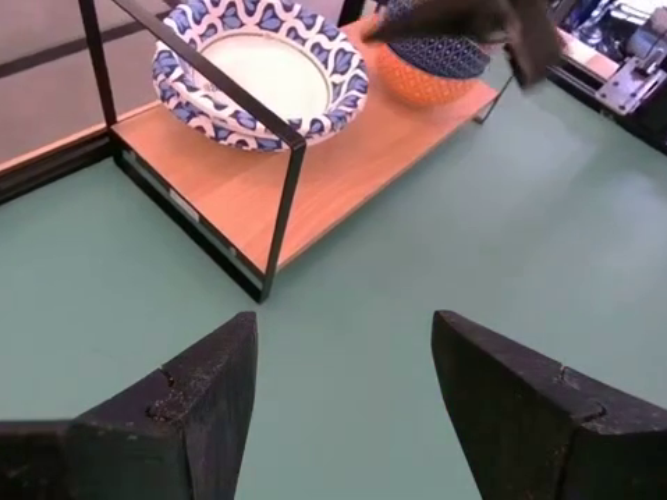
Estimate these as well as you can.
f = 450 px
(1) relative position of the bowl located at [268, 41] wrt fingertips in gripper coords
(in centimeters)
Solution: 4.7 centimeters to the left; 9.9 centimeters up; 37.4 centimeters forward
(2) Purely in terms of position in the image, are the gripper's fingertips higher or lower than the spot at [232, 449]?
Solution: higher
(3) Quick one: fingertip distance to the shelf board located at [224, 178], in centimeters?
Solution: 30.5 centimeters
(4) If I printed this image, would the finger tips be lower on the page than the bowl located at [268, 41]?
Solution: yes
